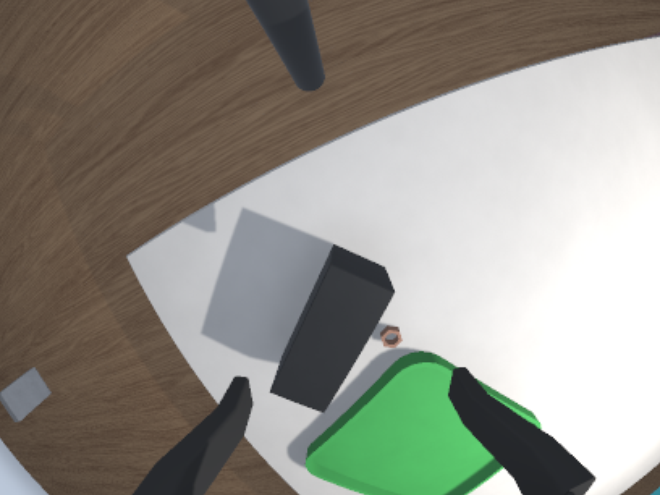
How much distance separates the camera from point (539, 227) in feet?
0.74

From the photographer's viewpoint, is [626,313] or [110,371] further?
[110,371]

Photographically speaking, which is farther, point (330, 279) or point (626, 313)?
point (626, 313)

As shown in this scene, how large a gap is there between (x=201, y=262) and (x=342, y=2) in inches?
36.33

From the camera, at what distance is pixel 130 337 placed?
1056 millimetres

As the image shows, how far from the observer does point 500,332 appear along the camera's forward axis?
0.25 metres

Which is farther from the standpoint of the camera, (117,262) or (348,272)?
(117,262)

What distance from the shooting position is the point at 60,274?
1.02 metres

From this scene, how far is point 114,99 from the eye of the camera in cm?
84.6

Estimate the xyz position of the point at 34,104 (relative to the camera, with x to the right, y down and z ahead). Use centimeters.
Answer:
(-131.3, -63.4, 84.9)

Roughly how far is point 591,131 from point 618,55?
10.9cm

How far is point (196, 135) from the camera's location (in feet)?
2.85

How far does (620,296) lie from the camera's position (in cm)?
23.6

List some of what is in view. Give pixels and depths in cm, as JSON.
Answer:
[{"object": "block", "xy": [332, 329], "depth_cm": 19.5}, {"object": "nut", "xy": [390, 342], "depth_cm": 25.1}, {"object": "tray", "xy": [408, 439], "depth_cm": 27.9}]

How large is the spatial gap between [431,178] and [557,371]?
25.3 cm

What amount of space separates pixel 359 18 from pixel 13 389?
2.37 metres

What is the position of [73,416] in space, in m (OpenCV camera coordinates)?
(-1.544, 1.013, 1.247)

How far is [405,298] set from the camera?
24.6 cm
